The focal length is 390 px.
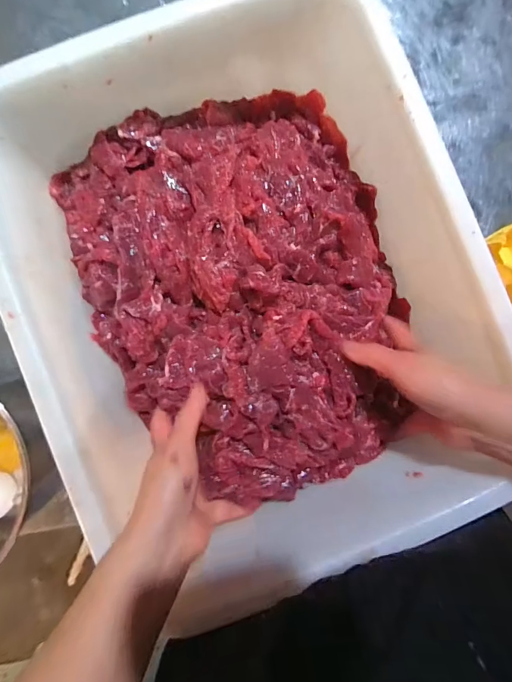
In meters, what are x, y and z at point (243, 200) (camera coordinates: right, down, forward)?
(-0.012, -0.131, 0.348)

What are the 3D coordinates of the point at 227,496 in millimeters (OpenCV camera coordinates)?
(-26, 136, 360)

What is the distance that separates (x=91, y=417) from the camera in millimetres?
325

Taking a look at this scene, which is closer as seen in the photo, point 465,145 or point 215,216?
point 215,216

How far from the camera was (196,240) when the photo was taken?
0.343m

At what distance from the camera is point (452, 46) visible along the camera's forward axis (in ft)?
1.373

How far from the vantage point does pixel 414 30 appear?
0.420 metres

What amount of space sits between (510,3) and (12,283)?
1.995ft

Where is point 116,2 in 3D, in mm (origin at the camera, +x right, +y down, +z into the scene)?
(-159, -388, 406)

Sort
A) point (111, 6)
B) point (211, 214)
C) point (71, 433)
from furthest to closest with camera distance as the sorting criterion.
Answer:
point (111, 6) → point (211, 214) → point (71, 433)

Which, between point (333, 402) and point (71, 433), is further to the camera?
point (333, 402)

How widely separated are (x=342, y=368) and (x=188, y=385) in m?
0.142

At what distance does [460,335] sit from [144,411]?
12.05 inches

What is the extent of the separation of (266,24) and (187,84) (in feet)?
0.295

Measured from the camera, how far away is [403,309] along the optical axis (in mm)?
406

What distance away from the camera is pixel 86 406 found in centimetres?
32.3

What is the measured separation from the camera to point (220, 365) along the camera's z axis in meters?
0.356

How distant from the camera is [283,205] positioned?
1.147ft

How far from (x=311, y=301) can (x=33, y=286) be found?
0.791ft

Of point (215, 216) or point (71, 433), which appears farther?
point (215, 216)

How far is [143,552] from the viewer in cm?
26.7

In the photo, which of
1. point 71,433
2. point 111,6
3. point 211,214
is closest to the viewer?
point 71,433

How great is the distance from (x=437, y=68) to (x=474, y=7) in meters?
0.085
